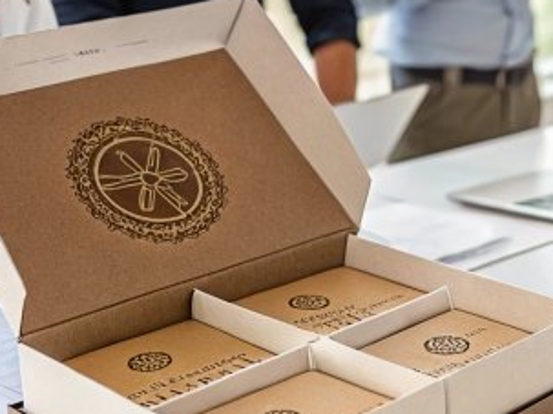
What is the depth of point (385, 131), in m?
1.71
